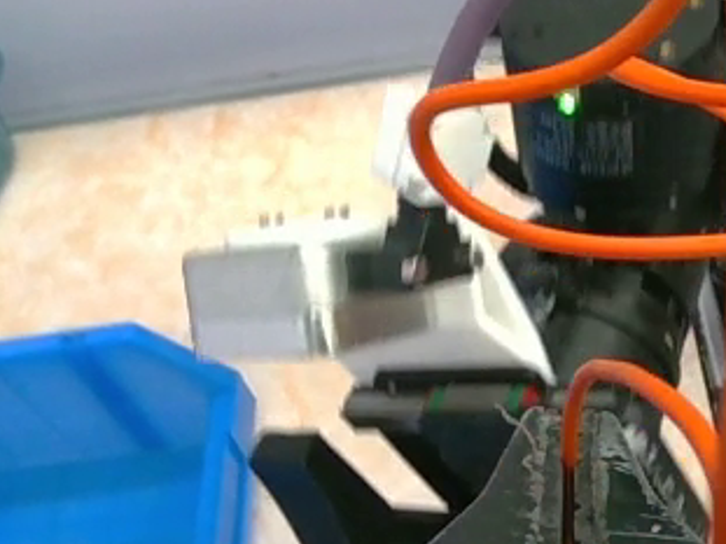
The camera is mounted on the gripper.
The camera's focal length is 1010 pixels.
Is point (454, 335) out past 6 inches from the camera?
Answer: Yep.
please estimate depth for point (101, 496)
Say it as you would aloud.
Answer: Twenty-five inches.
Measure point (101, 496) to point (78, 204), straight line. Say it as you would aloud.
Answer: Ten inches.
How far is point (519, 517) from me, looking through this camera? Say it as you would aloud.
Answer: Four inches.
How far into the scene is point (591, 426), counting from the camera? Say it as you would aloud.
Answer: Five inches.
